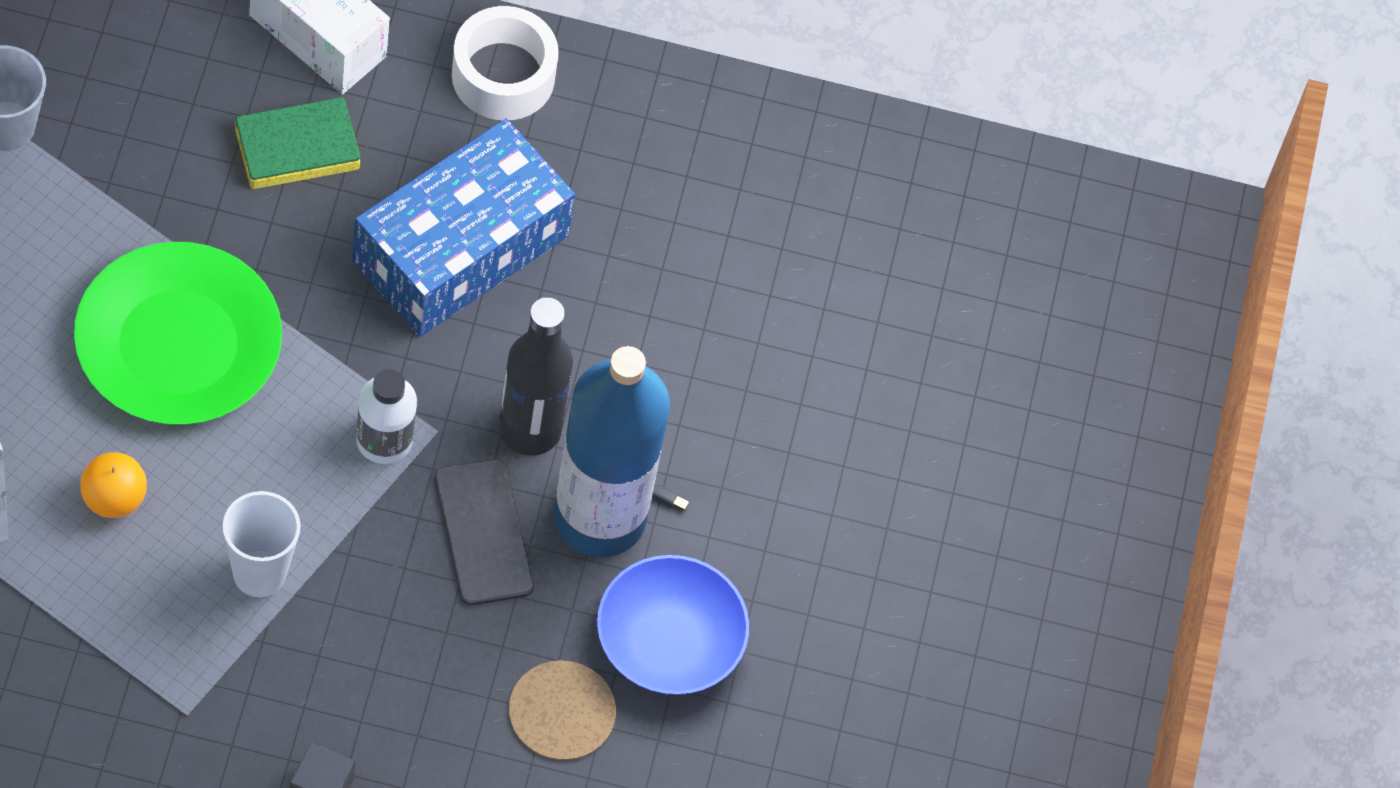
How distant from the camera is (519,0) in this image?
5520mm

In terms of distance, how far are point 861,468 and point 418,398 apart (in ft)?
1.397

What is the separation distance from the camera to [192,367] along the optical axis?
4.582m

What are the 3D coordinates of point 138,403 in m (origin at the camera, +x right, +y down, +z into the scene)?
(-0.526, 0.009, 4.546)

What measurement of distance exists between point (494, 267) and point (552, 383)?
8.12 inches

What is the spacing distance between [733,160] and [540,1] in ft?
2.717

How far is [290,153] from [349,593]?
46.0 centimetres

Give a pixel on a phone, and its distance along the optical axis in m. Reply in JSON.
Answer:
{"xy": [484, 532], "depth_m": 4.532}

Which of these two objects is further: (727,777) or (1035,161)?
(1035,161)

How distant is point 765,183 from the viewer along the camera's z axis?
4.744m

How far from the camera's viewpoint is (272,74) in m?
4.746

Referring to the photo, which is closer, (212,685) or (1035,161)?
(212,685)

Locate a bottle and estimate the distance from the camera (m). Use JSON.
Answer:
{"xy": [537, 383], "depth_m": 4.456}

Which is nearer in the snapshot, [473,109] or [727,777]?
[727,777]

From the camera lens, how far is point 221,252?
15.155ft

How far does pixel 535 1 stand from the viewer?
5.521 meters

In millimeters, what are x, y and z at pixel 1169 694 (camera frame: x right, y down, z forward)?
(436, 279, 4500)

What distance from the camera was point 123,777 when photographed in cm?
439.3

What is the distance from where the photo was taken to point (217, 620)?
14.664 feet
